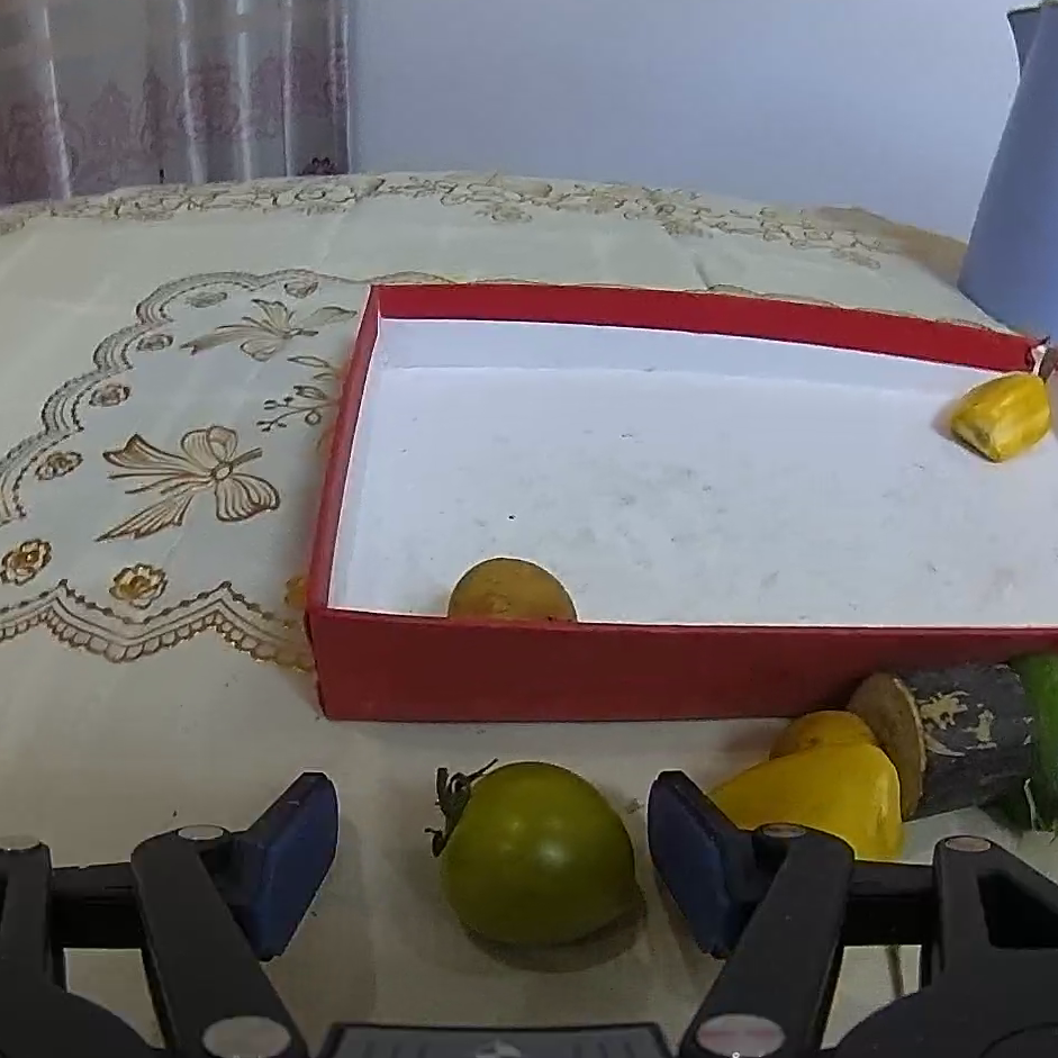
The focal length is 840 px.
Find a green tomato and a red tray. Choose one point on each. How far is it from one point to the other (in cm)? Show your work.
Green tomato: at (535, 853), depth ≈ 13.4 cm
Red tray: at (794, 668), depth ≈ 17.9 cm
Gap across the image ≈ 6.5 cm
Depth gap = 17.9 - 13.4 = 4.5 cm
Distance = √(gap across the image² + depth gap²) = √(6.5² + 4.5²) = 7.9 cm
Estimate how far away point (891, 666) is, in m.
0.177
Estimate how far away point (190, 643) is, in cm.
20.7
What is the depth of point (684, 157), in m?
1.107
